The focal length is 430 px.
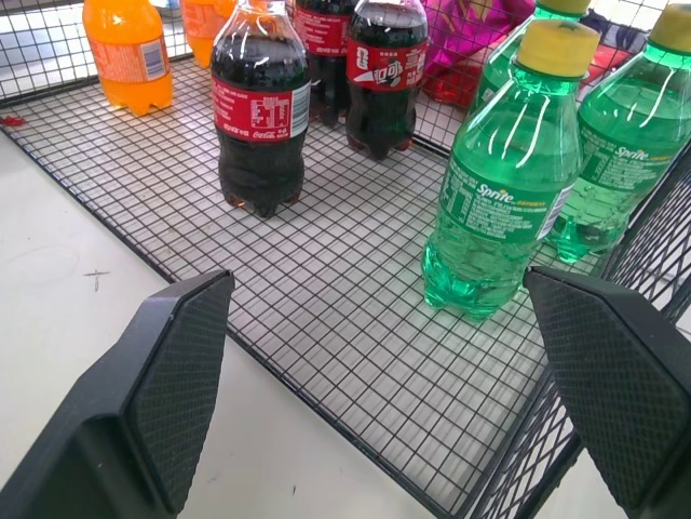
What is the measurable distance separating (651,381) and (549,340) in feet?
0.106

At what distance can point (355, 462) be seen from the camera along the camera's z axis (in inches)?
7.81

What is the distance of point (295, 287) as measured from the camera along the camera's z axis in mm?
272

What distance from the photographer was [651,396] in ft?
0.206

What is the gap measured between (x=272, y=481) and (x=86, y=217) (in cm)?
22.4

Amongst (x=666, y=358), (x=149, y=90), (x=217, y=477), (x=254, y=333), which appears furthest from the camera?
(x=149, y=90)

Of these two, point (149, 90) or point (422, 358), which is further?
point (149, 90)

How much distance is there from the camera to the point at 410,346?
250 mm

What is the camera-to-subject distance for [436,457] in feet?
0.672

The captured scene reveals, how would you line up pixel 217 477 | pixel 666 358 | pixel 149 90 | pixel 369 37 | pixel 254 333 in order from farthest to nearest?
pixel 149 90
pixel 369 37
pixel 254 333
pixel 217 477
pixel 666 358

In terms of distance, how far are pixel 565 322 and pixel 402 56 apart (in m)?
0.278

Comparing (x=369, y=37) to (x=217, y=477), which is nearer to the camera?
(x=217, y=477)

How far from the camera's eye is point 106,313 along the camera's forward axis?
242 millimetres

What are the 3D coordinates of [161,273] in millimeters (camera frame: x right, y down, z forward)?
(-113, 10, 266)

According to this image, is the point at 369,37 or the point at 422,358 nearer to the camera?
the point at 422,358

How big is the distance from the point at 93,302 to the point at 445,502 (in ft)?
0.711

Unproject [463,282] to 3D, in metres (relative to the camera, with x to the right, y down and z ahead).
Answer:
(0.070, 0.015, 0.244)

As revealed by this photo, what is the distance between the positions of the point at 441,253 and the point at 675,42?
0.162 m

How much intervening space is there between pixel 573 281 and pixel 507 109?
0.131m

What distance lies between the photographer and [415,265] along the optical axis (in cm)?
29.9

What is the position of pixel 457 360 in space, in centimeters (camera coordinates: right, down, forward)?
(6.7, 6.0, 24.7)

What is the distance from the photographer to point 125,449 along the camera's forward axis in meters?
0.059

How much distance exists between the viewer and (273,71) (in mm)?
246
